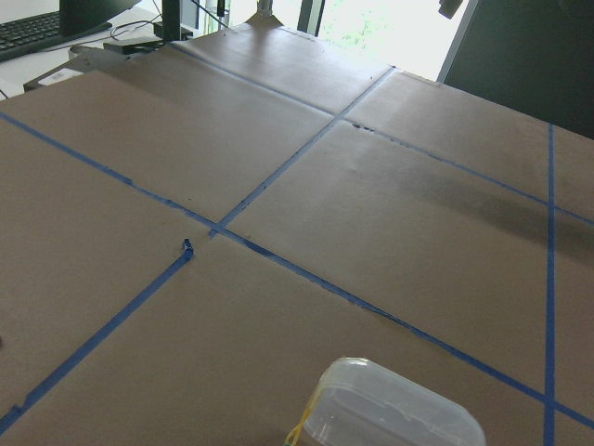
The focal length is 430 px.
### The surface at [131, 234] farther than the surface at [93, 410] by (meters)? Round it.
0.15 m

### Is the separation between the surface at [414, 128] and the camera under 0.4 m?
Nope

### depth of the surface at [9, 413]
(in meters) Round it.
0.32 m

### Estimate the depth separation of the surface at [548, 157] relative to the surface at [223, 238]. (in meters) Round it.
0.37 m

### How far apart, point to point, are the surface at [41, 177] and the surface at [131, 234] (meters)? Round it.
0.15 m

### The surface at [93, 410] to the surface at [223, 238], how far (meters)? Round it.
0.23 m

